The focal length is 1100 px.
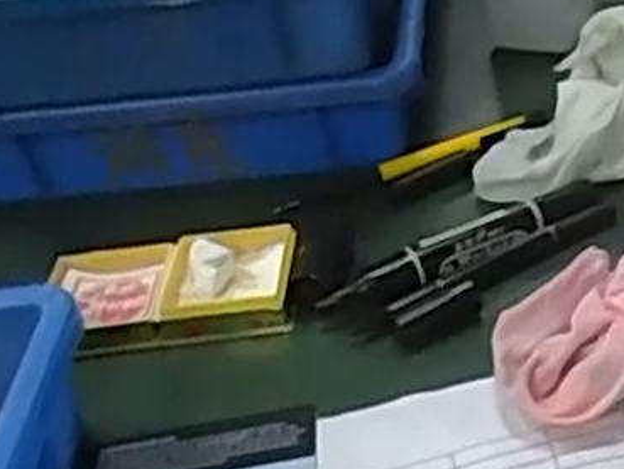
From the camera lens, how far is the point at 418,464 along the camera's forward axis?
1.310ft

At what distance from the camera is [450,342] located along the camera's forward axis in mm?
443

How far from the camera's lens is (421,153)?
21.11 inches

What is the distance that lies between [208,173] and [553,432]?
0.785 feet

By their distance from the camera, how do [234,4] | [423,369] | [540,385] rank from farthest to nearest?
[234,4] > [423,369] > [540,385]

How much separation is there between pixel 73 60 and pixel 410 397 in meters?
0.220

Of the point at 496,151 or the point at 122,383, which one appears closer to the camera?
the point at 122,383

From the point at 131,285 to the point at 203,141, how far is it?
0.259 feet

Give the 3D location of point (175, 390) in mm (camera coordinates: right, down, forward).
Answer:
(-52, 61, 458)

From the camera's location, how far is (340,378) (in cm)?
44.2

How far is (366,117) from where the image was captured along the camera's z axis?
20.53 inches

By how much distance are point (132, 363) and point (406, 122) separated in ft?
0.543

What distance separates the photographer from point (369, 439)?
412mm

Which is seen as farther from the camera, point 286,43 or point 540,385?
point 286,43

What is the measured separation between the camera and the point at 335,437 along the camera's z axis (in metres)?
0.416

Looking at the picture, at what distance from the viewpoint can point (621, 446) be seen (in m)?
0.382

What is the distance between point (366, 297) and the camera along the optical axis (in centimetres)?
46.2

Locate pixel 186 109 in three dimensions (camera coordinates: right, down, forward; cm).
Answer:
(-5.6, -5.9, 53.0)

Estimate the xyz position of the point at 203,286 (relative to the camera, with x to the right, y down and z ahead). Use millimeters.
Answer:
(-45, 22, 492)

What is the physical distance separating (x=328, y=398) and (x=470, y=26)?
27.0cm

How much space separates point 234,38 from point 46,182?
13.4 centimetres

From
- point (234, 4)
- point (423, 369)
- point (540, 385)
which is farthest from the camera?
point (234, 4)
